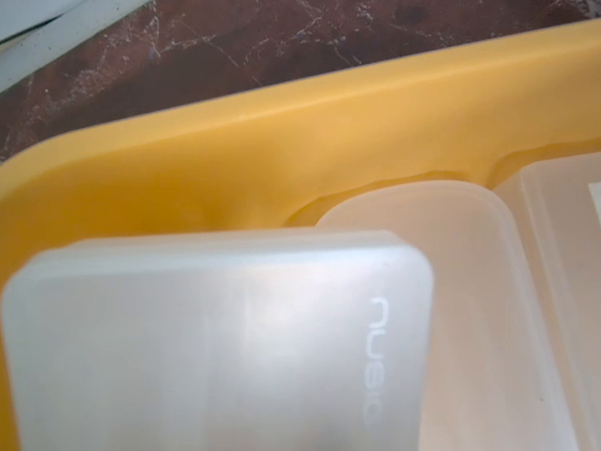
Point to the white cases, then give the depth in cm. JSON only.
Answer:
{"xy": [483, 361], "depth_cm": 14.1}

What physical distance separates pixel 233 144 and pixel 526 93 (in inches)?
3.25

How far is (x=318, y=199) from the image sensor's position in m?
0.144

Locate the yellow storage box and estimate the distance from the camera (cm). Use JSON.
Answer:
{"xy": [222, 120], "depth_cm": 10.4}

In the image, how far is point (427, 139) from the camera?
133 mm

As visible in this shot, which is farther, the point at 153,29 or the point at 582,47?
the point at 153,29

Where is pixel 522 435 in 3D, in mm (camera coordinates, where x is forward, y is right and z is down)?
(136, 70, 64)

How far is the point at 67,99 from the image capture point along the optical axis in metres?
0.179

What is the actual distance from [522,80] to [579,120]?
0.035 meters

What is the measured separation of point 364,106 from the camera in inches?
4.51

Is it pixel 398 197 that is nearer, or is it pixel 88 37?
pixel 398 197

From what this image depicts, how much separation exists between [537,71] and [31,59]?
219 mm

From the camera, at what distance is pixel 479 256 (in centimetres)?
15.0

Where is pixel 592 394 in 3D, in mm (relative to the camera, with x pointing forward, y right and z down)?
(139, 91, 51)

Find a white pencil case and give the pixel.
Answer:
(222, 411)

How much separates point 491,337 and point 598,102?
0.239 ft

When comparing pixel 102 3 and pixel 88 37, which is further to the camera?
pixel 102 3

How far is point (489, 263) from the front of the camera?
149mm

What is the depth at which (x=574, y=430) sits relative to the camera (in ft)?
0.449

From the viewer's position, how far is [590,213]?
15.5 centimetres
